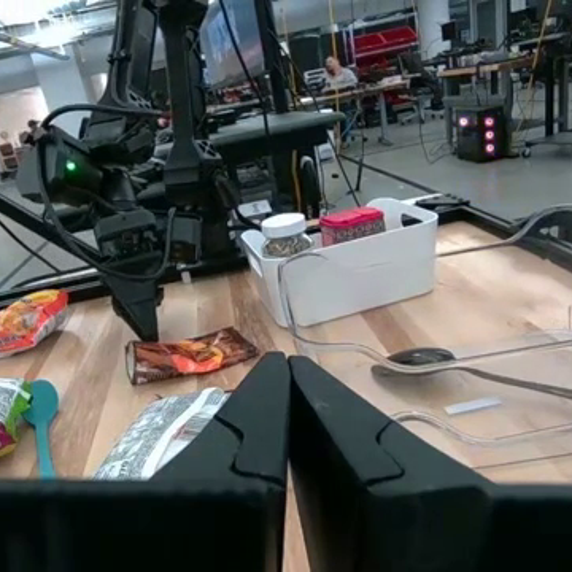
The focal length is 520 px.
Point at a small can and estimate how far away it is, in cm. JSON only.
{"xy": [358, 223], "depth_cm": 58.3}
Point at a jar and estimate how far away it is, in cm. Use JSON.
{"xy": [283, 228], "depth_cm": 51.7}
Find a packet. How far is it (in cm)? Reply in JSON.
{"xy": [8, 332], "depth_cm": 61.2}
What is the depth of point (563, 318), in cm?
46.1
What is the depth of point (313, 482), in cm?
7.8
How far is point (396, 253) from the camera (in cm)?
53.0
